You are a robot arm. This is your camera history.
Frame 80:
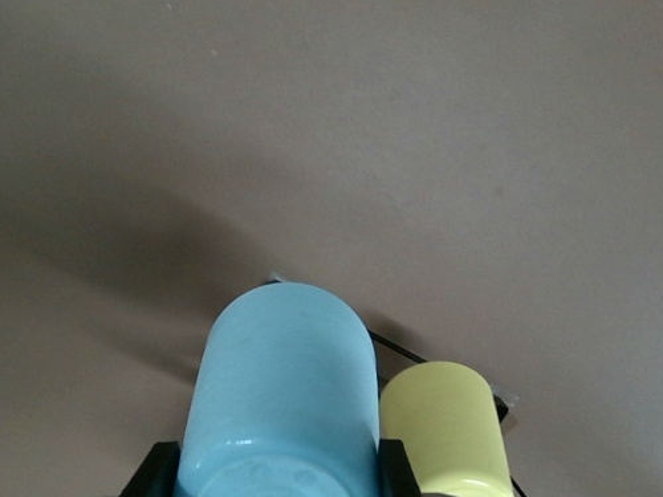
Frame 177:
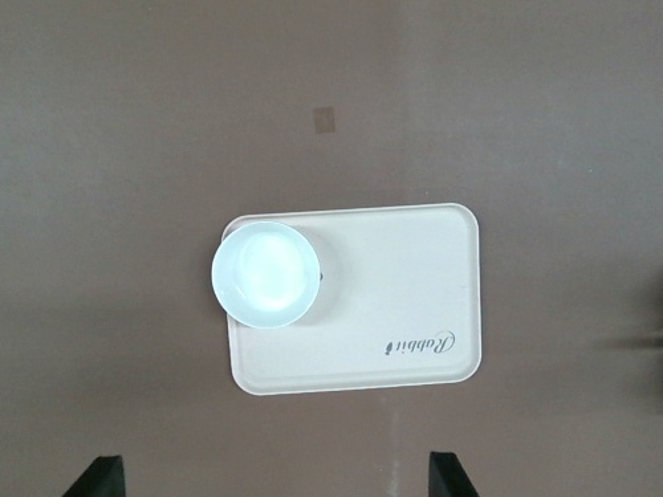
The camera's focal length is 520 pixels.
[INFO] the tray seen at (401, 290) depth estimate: 627 mm
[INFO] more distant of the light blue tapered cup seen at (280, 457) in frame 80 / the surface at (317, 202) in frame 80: the surface at (317, 202) in frame 80
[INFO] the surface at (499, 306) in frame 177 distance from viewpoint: 637 mm
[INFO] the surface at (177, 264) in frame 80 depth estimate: 371 mm
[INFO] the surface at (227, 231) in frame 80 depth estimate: 371 mm
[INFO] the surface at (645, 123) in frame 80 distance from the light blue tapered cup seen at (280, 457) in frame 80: 399 mm
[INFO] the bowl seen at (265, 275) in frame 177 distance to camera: 601 mm
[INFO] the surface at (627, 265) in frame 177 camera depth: 643 mm
